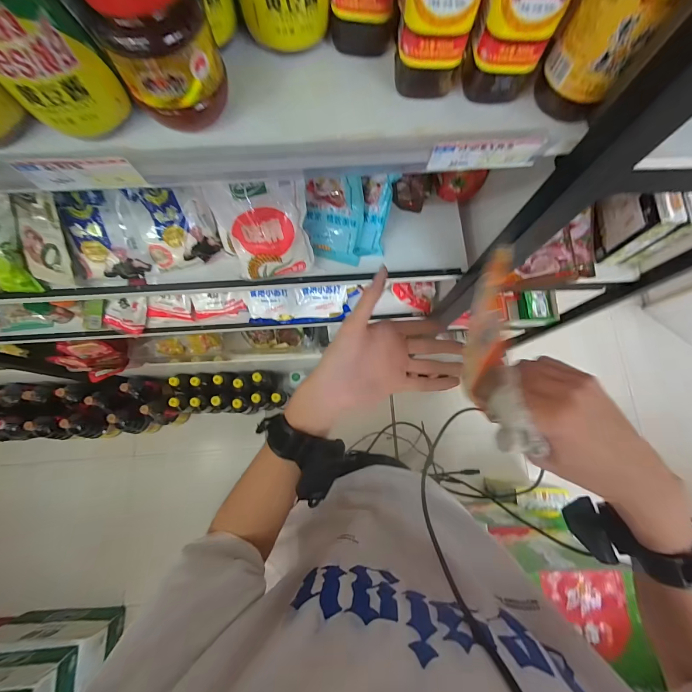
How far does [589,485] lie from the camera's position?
0.884ft

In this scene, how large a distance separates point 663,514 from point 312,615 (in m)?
0.288

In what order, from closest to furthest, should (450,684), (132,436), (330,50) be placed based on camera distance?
(450,684), (330,50), (132,436)

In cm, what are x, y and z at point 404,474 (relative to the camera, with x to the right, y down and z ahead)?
(9.9, 21.9, 56.1)

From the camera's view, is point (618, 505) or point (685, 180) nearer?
point (618, 505)

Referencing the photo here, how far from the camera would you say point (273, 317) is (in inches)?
32.20

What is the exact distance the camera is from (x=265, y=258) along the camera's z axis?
535 mm

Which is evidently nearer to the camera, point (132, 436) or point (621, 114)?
point (621, 114)

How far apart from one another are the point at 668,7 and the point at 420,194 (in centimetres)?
40.5

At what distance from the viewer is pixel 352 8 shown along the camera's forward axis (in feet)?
0.989

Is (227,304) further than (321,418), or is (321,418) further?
(227,304)

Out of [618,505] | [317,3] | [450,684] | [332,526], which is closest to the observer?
[450,684]

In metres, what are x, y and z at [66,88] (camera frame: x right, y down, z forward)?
(-0.216, -0.199, 0.255)

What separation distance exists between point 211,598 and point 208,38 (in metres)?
0.461

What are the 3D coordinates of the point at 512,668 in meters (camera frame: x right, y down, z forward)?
(0.118, 0.229, 0.234)

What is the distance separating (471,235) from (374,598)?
622mm

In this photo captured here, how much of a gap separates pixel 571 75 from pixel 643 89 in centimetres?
5.8

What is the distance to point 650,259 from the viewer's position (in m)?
0.597

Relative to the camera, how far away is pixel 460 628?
266 millimetres

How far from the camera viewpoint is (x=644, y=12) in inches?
9.34

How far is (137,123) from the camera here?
0.313 metres

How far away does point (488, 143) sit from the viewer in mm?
312

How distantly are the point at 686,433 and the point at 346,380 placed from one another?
2.047 meters
